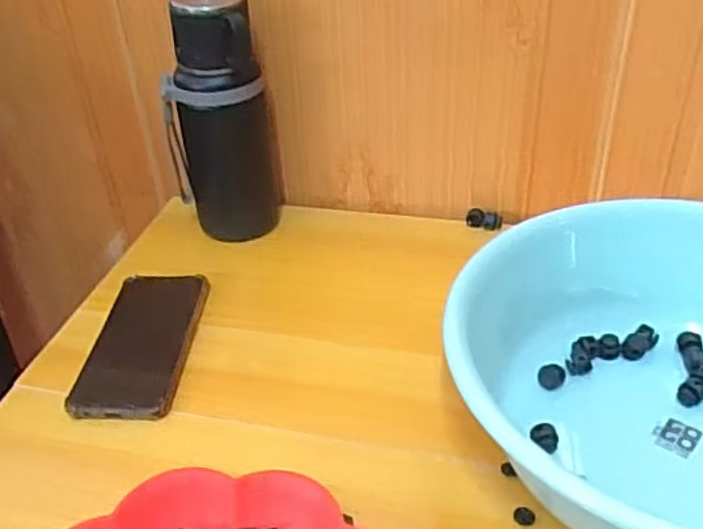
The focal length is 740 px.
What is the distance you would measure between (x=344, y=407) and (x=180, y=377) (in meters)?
0.133

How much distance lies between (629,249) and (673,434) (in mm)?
127

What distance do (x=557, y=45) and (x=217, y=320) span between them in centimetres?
36.6

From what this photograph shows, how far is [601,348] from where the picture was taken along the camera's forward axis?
55.5cm

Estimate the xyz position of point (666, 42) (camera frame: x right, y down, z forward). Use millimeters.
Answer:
(253, -178, 609)

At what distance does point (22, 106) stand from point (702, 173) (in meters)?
0.704

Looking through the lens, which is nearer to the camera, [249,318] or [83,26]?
[249,318]

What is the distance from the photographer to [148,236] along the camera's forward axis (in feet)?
2.422

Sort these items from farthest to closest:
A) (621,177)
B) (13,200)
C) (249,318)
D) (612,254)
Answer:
(13,200) > (621,177) > (249,318) > (612,254)

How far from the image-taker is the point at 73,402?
0.540 metres

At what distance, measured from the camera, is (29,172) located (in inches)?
34.78

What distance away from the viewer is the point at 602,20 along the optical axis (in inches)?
24.07

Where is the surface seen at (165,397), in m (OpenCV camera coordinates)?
(-0.139, 0.099, 0.543)

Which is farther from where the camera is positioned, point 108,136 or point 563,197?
point 108,136

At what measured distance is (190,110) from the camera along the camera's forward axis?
2.178 feet

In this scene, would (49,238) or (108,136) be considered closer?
(108,136)

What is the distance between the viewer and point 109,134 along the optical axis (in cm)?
80.8

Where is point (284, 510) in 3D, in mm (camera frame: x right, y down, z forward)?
(-39, 144, 428)

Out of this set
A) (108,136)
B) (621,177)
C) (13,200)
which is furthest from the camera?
(13,200)

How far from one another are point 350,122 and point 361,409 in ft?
1.008

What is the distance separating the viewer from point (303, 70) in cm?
70.2

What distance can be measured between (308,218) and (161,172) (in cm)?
18.3

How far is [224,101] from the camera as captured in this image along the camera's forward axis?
2.141 ft
